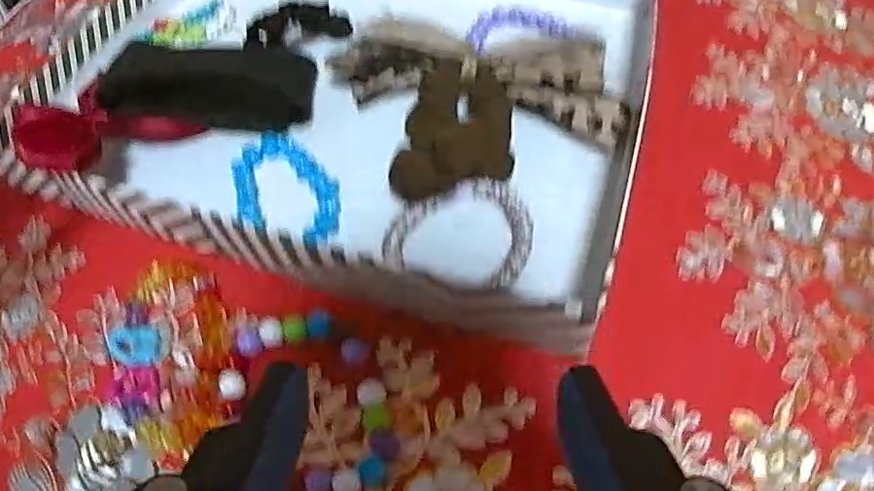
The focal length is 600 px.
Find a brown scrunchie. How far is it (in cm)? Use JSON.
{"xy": [450, 149], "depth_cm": 22.7}
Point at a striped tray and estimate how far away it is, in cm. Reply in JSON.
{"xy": [563, 324], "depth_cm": 17.6}
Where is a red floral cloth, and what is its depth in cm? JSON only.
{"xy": [833, 223], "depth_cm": 21.5}
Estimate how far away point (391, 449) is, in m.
0.18
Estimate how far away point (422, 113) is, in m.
0.26
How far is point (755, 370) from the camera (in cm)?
18.3
